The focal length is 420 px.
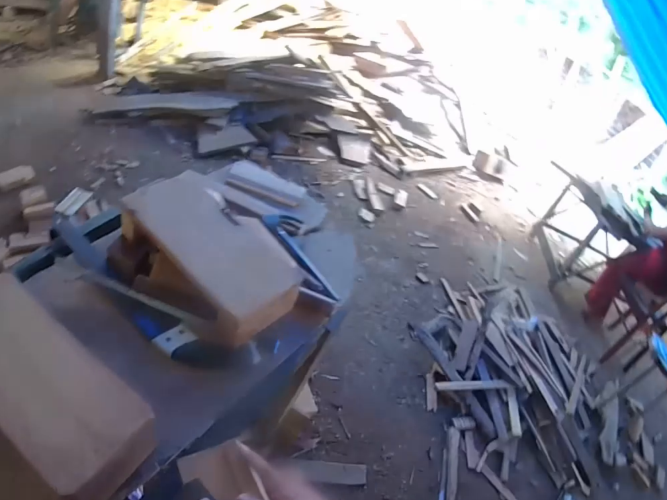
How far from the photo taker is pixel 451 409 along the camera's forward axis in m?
1.512

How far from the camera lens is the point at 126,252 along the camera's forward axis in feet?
2.185

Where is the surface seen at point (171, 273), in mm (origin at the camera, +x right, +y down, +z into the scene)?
(-251, 34, 611)

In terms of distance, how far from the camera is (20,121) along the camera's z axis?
182.4cm

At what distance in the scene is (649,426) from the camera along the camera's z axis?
207.4 cm

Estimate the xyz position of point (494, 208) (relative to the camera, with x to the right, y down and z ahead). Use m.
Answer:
(1.205, -0.320, 2.919)

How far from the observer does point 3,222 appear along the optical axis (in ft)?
4.199

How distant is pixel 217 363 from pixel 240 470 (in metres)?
0.225

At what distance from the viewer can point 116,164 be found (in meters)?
1.838

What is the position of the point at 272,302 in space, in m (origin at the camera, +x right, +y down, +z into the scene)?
(-0.092, 0.079, 0.615)

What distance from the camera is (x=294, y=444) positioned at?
1.130m

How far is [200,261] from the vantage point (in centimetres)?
62.3

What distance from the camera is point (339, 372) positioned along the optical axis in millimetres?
1456
